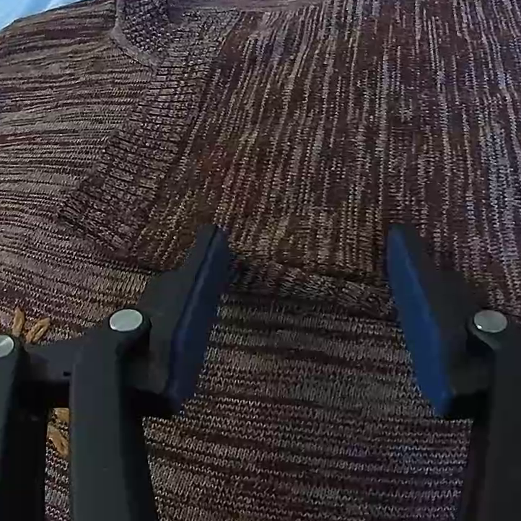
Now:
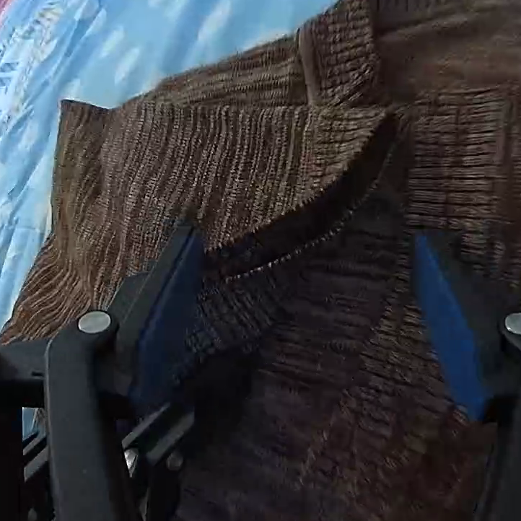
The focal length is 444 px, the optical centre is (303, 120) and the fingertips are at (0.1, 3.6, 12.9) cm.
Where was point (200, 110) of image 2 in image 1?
[43, 26]
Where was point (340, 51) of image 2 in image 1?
out of view
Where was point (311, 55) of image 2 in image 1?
[123, 0]
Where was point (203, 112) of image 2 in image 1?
[45, 27]
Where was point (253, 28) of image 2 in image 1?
out of view
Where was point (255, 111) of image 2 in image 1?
[78, 30]
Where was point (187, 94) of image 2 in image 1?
[35, 20]
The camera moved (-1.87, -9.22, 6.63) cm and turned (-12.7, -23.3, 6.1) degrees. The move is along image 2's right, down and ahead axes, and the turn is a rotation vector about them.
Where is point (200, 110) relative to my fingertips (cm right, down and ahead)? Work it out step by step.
Match in image 1: (43, 26)
Lens distortion: large, but it has little effect on this depth
Corrected for the turn = (43, 26) rotated by (12.7, 23.3, -6.1) degrees = (227, -45)
Parallax in y = -45 − 110 = -155 px
Pixels from centre = -45 − 120 = -165 px
Depth = (focal length × move down − pixels from centre × move ahead) / parallax = (444 × (-9.22) − (-165) × 6.63) / (-155) = (-4093.68 − (-1093.95)) / (-155) = -2999.73 / (-155) = 19.4 cm
Right of the camera = (x − centre x) × depth / focal length = (200 − 303) × 19.4 / 444 = -4.5 cm
Down from the camera = (y − centre y) × depth / focal length = (110 − 120) × 19.4 / 444 = -0.4 cm
From the fingertips = (right, down, depth) − fingertips = (-4.5, -0.4, 19.4) − (0.1, 3.6, 12.9) = (-4.6, -4.0, 6.5) cm
Would the fingertips close on that exact spot? no
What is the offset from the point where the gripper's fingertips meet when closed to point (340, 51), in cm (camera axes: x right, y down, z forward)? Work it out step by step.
Match in image 1: out of view, so can't triangulate
Depth by eye ≈ 16.8 cm
Right of the camera = (x − centre x) × depth / focal length = (340 − 303) × 16.8 / 444 = 1.4 cm
Down from the camera = (y − centre y) × depth / focal length = (51 − 120) × 16.8 / 444 = -2.6 cm
From the fingertips = (right, down, depth) − fingertips = (1.4, -2.6, 16.8) − (0.1, 3.6, 12.9) = (1.3, -6.2, 3.9) cm
Would the fingertips close on that exact spot? no
